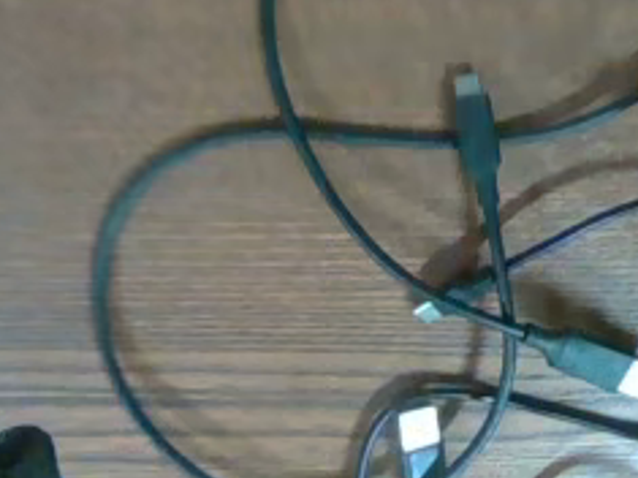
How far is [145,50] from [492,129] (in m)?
0.110

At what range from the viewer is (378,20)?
0.897 ft

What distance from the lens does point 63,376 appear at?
301 millimetres

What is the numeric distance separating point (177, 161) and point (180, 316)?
0.049 metres

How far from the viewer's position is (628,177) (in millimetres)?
273

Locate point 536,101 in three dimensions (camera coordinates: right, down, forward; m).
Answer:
(0.069, -0.044, 0.272)

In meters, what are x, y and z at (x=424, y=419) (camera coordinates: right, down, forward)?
(0.035, 0.057, 0.285)

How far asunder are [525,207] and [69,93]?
0.479 feet

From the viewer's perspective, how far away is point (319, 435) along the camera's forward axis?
297 mm

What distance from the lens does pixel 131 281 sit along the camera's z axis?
294mm

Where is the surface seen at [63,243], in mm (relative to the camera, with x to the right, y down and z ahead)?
(-77, 0, 294)

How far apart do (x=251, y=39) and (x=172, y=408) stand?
0.392 ft

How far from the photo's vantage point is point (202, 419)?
29.9 cm

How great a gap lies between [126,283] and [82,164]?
39 mm

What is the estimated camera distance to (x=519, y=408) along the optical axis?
0.939 ft

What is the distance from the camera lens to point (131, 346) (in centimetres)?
29.7

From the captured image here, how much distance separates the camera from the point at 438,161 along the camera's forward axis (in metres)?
0.279

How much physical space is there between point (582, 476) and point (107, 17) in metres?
0.212
